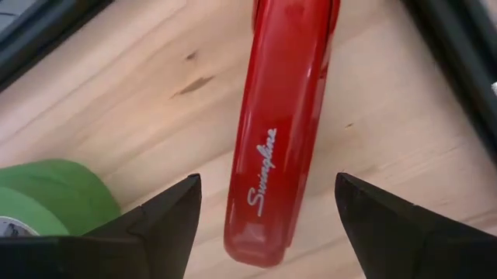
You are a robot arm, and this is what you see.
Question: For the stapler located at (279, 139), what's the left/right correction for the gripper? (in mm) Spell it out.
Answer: Right three millimetres.

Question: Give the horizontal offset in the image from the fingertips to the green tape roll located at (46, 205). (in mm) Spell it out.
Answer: Left one hundred thirty-five millimetres.

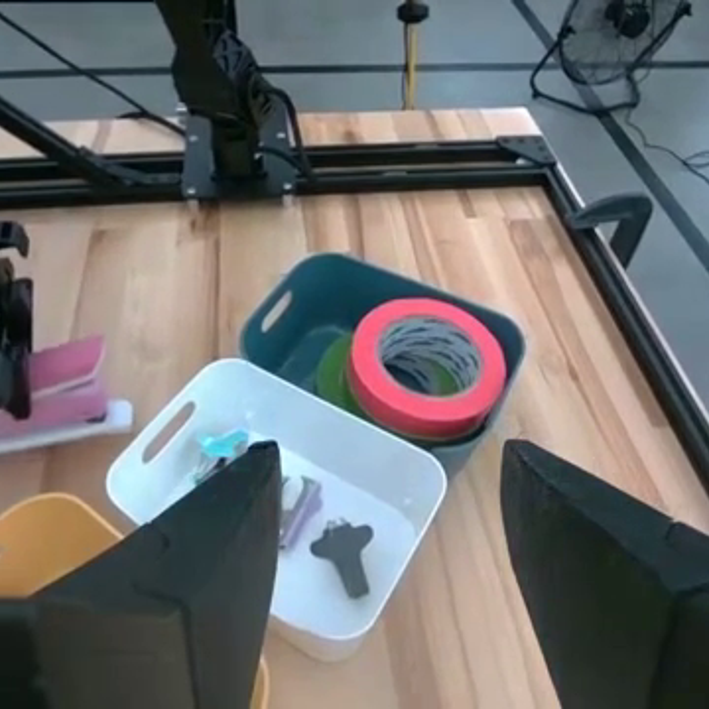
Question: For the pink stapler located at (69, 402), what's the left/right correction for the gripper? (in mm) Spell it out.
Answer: Left two hundred eleven millimetres.

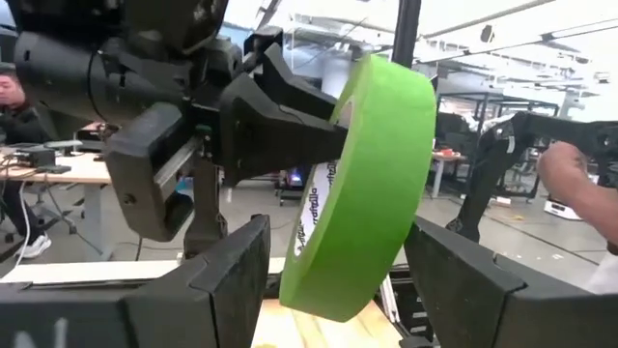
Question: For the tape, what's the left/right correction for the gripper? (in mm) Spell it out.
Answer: Right eight millimetres.

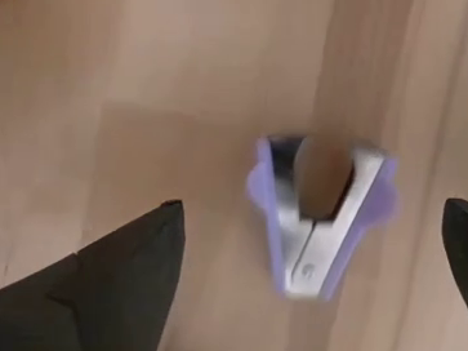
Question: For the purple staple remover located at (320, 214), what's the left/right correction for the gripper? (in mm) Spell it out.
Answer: Right four millimetres.

